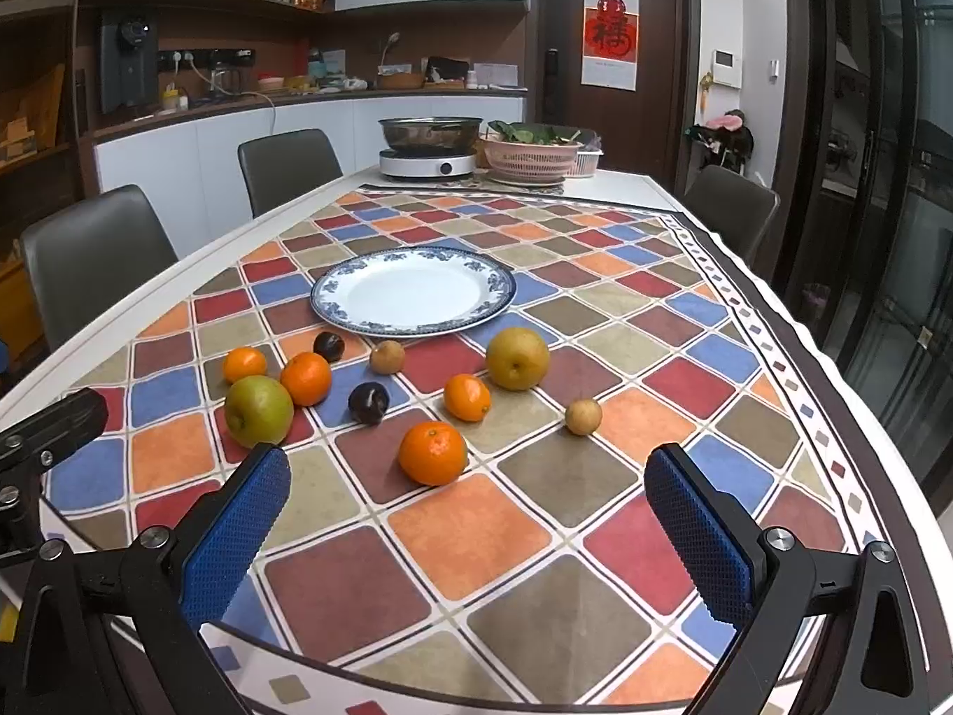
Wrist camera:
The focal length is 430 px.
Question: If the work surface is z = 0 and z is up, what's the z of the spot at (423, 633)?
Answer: 0.0 cm.

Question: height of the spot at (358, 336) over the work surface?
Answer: 0.0 cm.

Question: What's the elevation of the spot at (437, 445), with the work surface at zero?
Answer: 3.0 cm.

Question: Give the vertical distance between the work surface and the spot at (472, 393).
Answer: 2.4 cm.

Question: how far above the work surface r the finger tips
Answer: 11.0 cm.

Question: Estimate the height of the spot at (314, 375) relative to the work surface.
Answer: 2.6 cm.

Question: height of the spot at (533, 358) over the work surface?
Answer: 3.4 cm.

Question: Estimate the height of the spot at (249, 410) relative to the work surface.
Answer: 3.6 cm.

